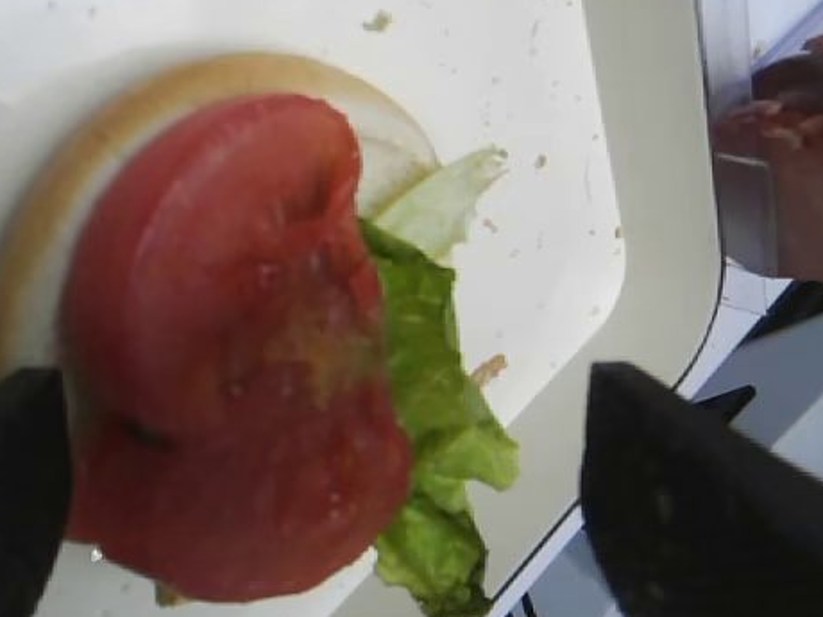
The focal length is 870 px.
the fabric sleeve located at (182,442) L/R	not in view
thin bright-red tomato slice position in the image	(235,347)
